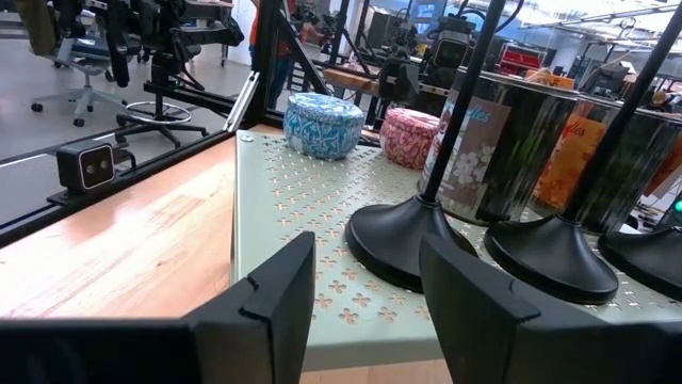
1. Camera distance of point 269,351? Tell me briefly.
Point 269,351 lies at roughly 6.0 cm from the camera.
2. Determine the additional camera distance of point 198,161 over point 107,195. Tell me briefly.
In this image, point 198,161 is behind point 107,195 by roughly 12.3 cm.
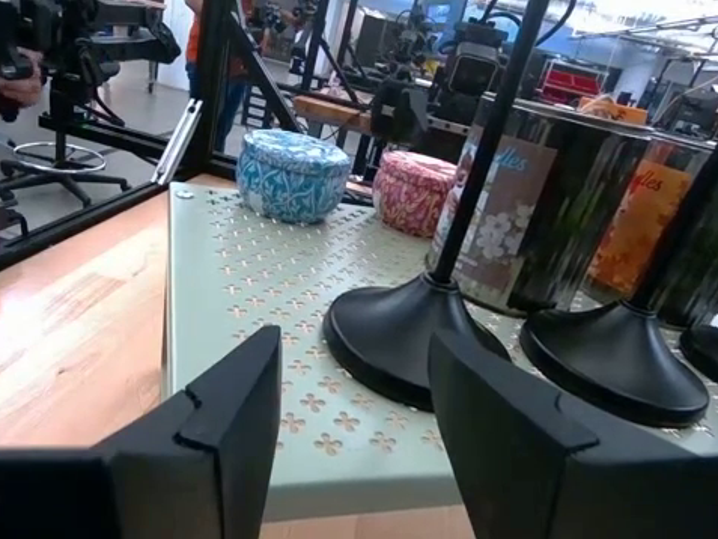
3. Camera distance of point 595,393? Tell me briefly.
Point 595,393 lies at roughly 23.3 cm from the camera.
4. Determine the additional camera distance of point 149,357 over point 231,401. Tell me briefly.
In this image, point 149,357 is behind point 231,401 by roughly 27.8 cm.
